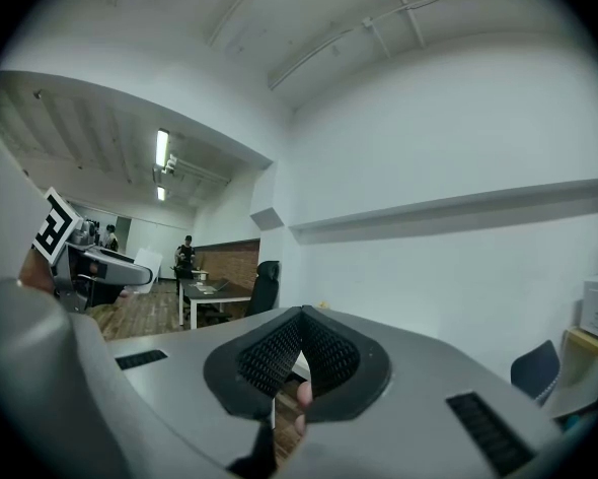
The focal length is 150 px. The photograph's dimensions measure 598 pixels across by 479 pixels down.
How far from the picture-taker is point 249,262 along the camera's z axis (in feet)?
6.784

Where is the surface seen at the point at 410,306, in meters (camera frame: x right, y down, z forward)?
(0.656, 0.405, 0.747)

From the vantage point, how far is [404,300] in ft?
2.557

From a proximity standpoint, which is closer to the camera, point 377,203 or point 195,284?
point 377,203

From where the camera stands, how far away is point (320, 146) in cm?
122.6

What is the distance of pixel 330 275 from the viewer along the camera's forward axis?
116.8 centimetres

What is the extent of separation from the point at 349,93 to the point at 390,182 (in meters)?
1.087

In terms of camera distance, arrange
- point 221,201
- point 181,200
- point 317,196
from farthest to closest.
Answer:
1. point 181,200
2. point 221,201
3. point 317,196

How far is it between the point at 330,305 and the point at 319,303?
0.106 metres

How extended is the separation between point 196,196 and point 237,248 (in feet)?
10.982

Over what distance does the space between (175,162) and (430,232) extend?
367.5cm

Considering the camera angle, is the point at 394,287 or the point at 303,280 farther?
the point at 303,280

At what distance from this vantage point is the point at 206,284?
1869mm

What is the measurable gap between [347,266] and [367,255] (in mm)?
172

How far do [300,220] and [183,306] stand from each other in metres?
3.040

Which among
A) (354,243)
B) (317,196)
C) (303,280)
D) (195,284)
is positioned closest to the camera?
(354,243)

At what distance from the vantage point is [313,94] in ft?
4.745

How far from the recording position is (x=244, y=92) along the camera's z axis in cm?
117.7

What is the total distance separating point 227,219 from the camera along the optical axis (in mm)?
2627

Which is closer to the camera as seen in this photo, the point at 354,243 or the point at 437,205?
the point at 437,205

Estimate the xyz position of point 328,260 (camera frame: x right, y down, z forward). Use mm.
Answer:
(237, 166, 1200)

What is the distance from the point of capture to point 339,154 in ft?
3.531

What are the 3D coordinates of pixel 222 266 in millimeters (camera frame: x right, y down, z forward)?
(-1467, 525, 2763)
